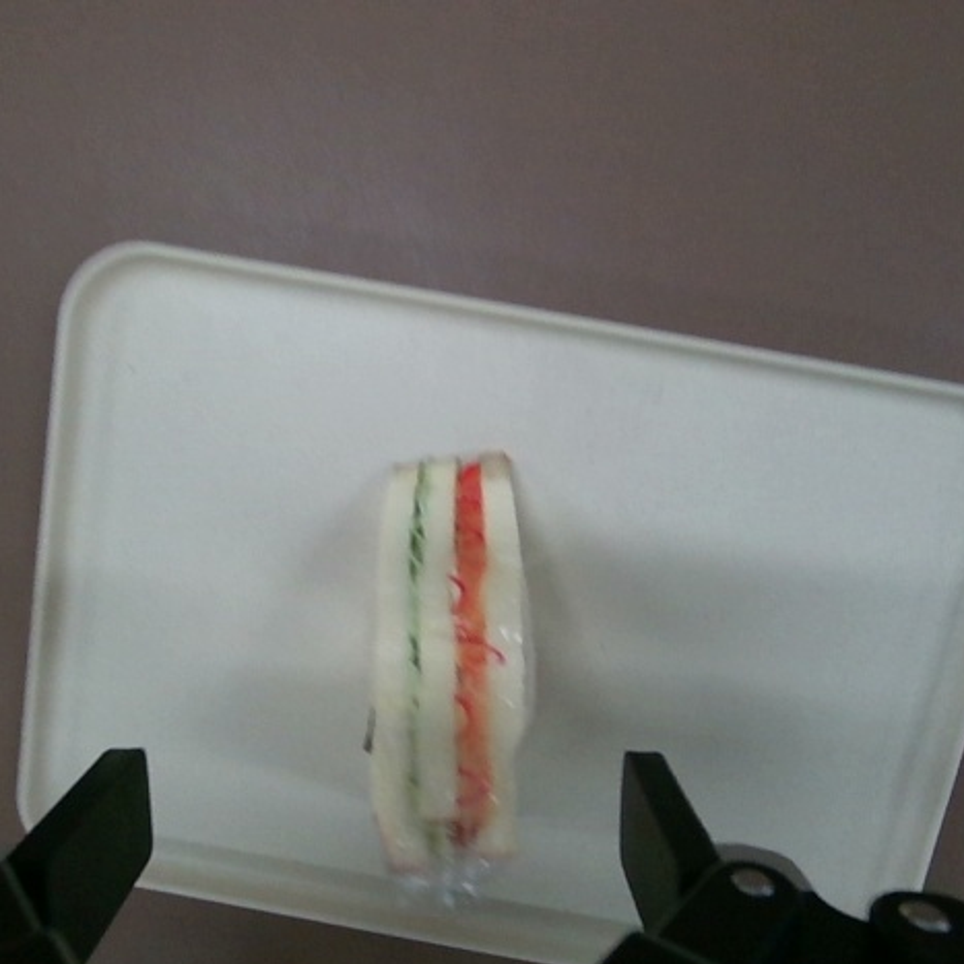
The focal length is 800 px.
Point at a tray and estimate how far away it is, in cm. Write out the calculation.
Pixel: (758, 517)
Edge pixels: (453, 945), (565, 317)
Apparent span = √((565 − 453)² + (945 − 317)²) = 638 px
Physical span ≈ 27.1 cm
Distance = focal length × physical span / apparent span = 800 × 27.1 / 638 = 34.0 cm
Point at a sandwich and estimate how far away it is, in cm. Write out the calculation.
Pixel: (451, 661)
Edge pixels: (372, 659), (533, 667)
Apparent span = √((533 − 372)² + (667 − 659)²) = 161 px
Physical span ≈ 5.4 cm
Distance = focal length × physical span / apparent span = 800 × 5.4 / 161 = 26.8 cm
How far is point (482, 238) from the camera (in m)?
0.306
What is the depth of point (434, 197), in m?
0.305
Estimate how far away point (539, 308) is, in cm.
30.9
